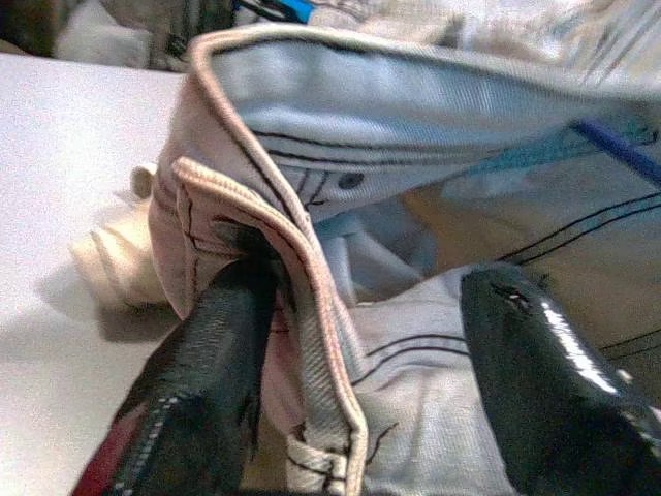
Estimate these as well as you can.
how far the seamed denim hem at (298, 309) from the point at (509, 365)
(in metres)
0.041 m
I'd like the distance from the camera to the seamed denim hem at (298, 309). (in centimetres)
8.7 cm
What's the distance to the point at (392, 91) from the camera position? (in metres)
0.097 m
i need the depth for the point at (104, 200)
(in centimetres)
32.9 cm
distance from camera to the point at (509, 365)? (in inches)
3.0 in
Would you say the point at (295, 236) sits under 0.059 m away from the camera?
nope
